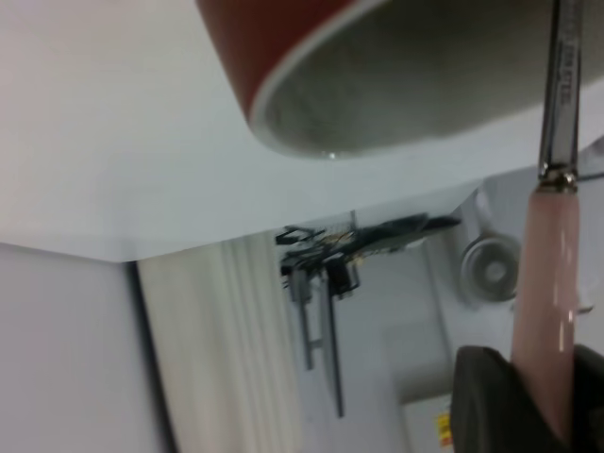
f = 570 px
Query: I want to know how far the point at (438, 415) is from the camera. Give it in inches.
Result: ~86.5 in
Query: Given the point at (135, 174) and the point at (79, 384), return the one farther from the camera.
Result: The point at (79, 384)
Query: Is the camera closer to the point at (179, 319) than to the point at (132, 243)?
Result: No
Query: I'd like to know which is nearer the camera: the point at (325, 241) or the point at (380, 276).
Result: The point at (325, 241)
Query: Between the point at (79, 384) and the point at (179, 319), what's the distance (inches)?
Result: ~7.9 in
